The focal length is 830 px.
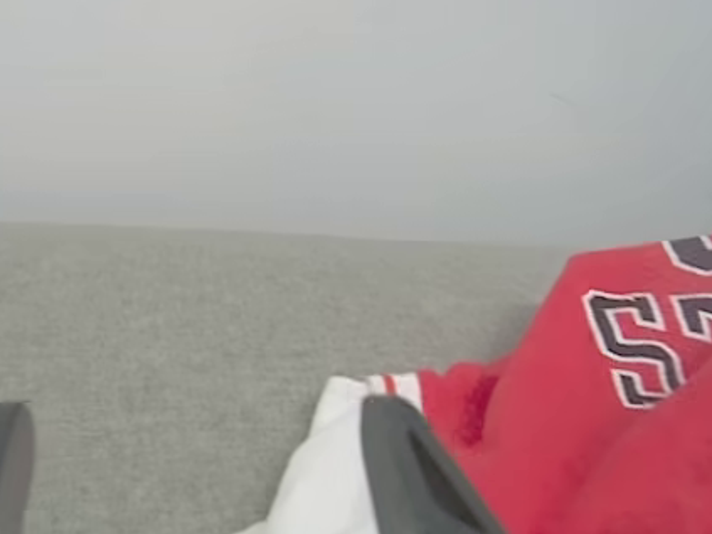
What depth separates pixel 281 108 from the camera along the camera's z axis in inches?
21.74

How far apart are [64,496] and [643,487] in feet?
0.550

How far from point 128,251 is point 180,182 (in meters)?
0.205

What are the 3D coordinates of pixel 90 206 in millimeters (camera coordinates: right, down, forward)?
(-185, -43, 555)

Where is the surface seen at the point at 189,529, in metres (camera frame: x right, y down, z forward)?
(-0.050, 0.080, 0.244)

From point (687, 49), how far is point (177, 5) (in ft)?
1.157

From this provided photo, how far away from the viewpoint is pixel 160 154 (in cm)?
54.8

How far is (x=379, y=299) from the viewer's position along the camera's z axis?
13.97 inches

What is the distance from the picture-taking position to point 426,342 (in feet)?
1.094

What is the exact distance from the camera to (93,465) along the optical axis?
259 millimetres

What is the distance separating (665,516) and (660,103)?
0.464 meters

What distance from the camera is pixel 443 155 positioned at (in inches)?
23.91

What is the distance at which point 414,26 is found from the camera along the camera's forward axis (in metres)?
0.544

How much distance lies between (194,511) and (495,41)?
0.411 meters

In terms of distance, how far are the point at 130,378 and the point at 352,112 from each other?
0.319 metres

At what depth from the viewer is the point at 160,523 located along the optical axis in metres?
0.245

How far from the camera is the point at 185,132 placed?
54.2cm

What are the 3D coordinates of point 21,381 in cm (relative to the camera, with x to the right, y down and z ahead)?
(-12.2, 4.2, 28.5)
